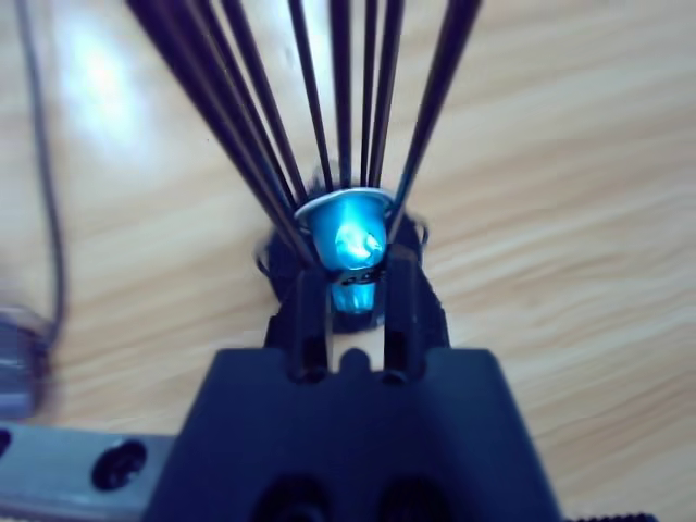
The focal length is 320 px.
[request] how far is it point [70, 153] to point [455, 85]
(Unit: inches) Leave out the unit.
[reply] 12.2
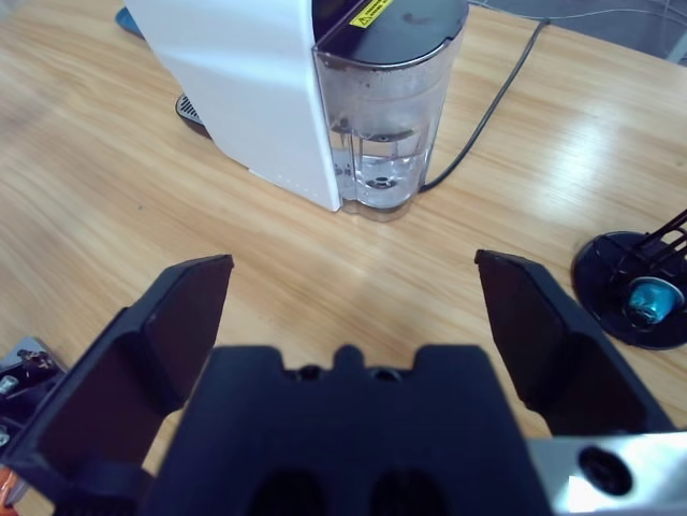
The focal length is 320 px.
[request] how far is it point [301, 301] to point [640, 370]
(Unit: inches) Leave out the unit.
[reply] 11.5
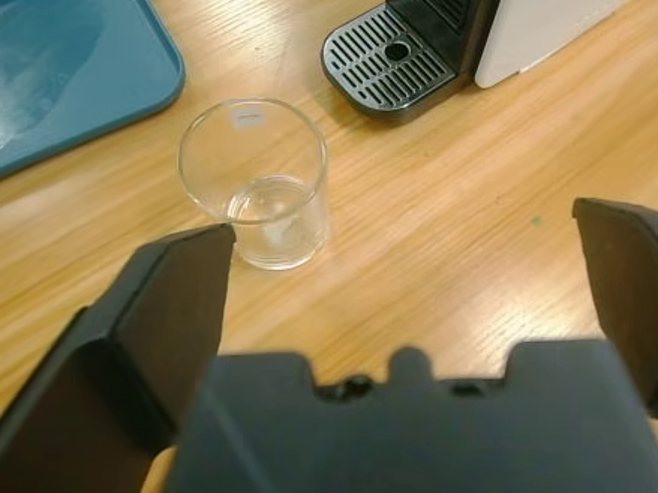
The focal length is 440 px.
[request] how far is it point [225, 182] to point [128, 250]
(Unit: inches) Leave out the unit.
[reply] 2.9
